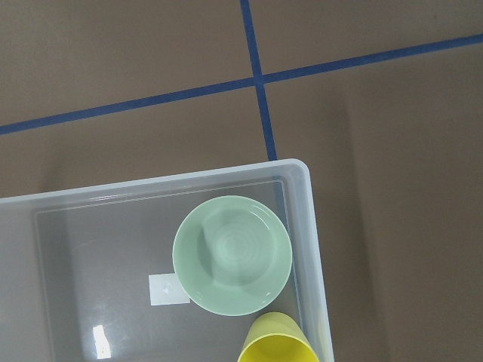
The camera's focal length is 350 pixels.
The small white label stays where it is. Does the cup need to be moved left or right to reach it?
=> left
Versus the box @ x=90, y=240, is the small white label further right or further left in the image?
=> right
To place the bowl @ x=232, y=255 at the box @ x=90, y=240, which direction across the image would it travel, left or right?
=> left
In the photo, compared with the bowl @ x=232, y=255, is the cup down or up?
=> down
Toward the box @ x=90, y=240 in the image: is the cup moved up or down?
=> up
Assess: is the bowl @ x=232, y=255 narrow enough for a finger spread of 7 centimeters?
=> no
